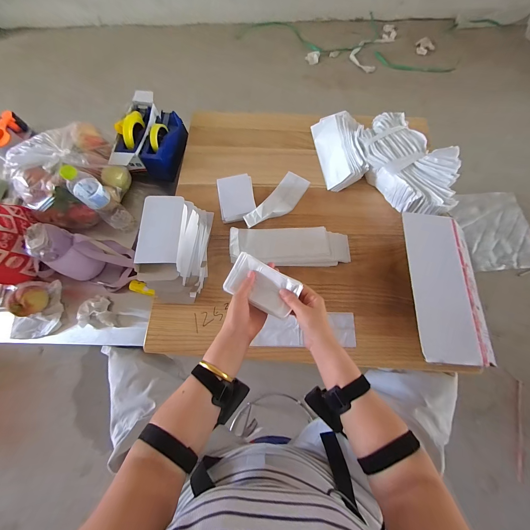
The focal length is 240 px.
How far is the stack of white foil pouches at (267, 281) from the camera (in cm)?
46.0
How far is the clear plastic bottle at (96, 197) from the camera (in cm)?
66.9
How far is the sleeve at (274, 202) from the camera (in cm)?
66.5
